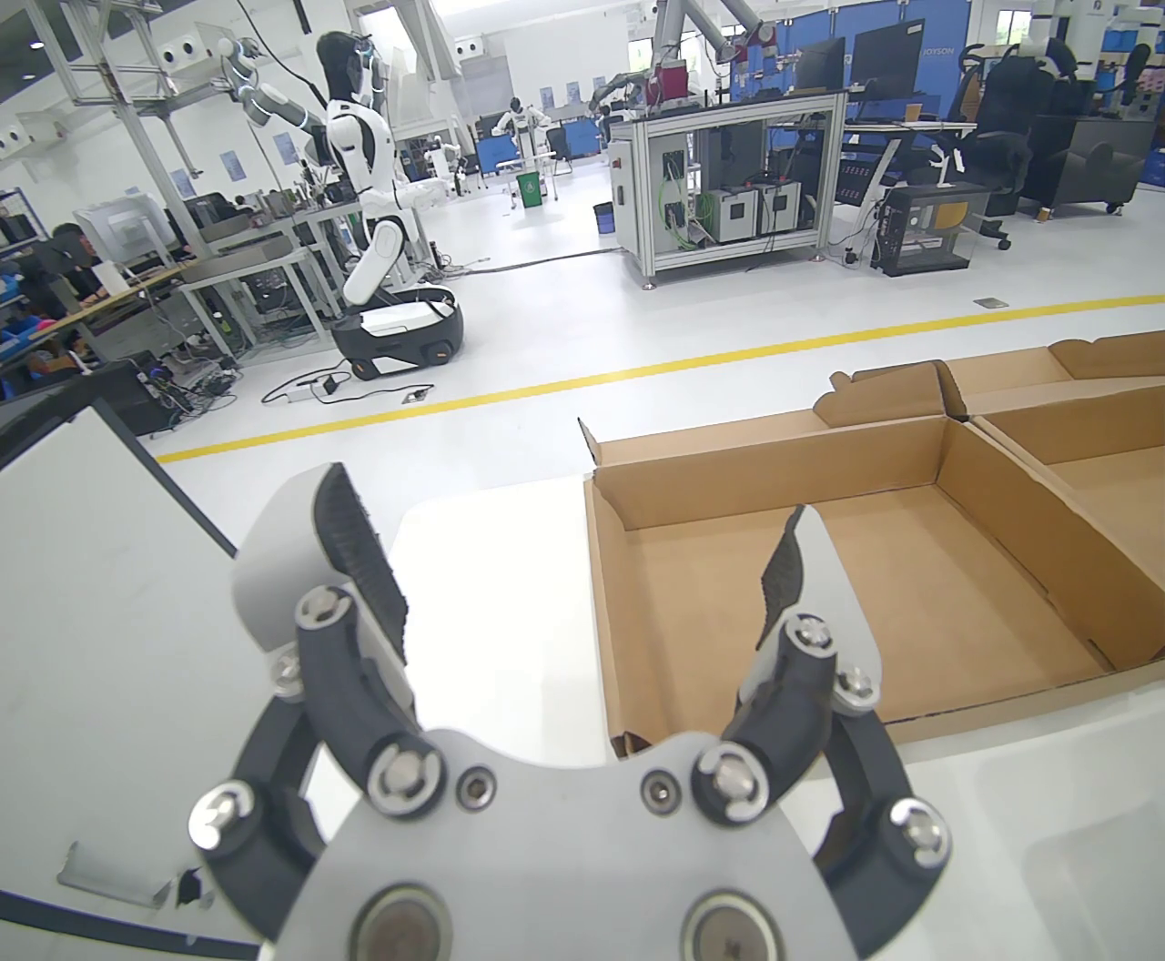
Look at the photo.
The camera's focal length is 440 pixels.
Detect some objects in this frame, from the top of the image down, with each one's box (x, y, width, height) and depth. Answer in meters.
1. black computer monitor: [850, 19, 75, 81]; 2.013 m
2. white humanoid robot: [219, 32, 244, 347]; 2.297 m
3. black computer monitor: [795, 37, 50, 54]; 2.488 m
4. black office chair: [936, 45, 118, 205]; 2.360 m
5. white humanoid robot: [492, 96, 59, 63]; 5.392 m
6. black office chair: [547, 126, 25, 51]; 5.572 m
7. white humanoid robot: [425, 135, 39, 61]; 5.565 m
8. blue partition panel: [477, 136, 42, 38]; 5.719 m
9. green trash bin: [516, 172, 26, 36]; 5.441 m
10. blue bin: [593, 202, 22, 33]; 4.003 m
11. open cardboard box: [583, 364, 582, 389]; 0.294 m

